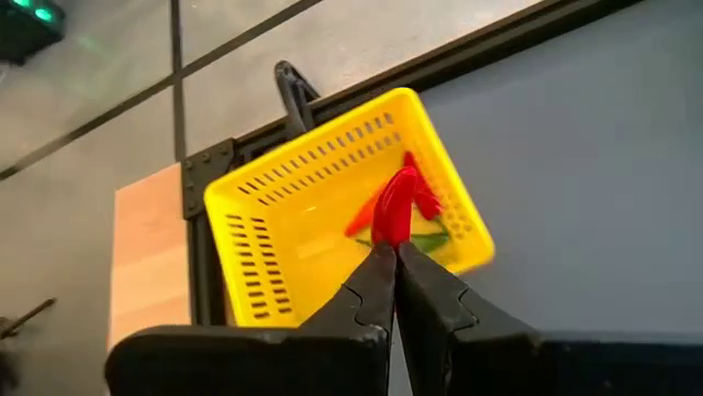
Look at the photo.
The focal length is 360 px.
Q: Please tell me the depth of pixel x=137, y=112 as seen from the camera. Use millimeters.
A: around 1774 millimeters
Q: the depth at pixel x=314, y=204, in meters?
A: around 0.286 meters
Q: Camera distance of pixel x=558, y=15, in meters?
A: around 0.249 meters
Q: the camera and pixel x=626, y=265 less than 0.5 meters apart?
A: yes
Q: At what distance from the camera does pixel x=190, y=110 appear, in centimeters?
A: around 161.6 centimeters
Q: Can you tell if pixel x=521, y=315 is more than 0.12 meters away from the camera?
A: yes
